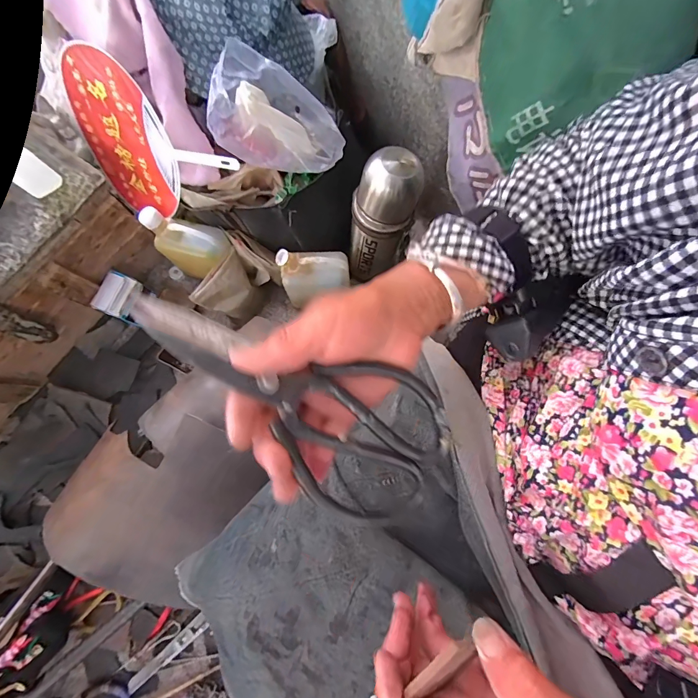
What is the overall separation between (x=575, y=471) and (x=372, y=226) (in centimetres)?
42.0

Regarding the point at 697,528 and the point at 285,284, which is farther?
the point at 285,284

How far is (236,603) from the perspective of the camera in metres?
0.28

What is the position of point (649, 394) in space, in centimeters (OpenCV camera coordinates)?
(15.3, 2.3, 18.3)

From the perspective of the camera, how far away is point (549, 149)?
0.813 feet

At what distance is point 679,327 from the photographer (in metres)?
0.16

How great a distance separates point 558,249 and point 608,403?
103 mm

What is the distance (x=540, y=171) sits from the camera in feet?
0.79

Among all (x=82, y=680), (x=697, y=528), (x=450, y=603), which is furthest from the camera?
(x=82, y=680)

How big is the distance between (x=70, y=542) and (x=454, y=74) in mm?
765

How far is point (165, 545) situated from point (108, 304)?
0.39 metres

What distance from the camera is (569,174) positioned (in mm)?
236

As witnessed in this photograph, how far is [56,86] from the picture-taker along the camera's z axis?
0.50 meters

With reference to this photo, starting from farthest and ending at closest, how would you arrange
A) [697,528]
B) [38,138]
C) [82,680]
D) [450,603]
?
1. [82,680]
2. [38,138]
3. [450,603]
4. [697,528]

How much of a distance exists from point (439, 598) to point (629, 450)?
0.18 meters

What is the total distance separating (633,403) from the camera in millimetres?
190

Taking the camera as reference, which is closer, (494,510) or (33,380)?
(494,510)

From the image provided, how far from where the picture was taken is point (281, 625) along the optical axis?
10.46 inches

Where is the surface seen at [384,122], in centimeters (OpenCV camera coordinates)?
(6.7, -42.6, 67.5)

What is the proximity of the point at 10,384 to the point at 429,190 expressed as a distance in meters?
0.79

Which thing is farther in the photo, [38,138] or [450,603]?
[38,138]

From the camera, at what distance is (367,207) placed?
0.52 m

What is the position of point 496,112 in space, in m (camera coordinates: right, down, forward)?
(0.173, -0.278, 0.421)
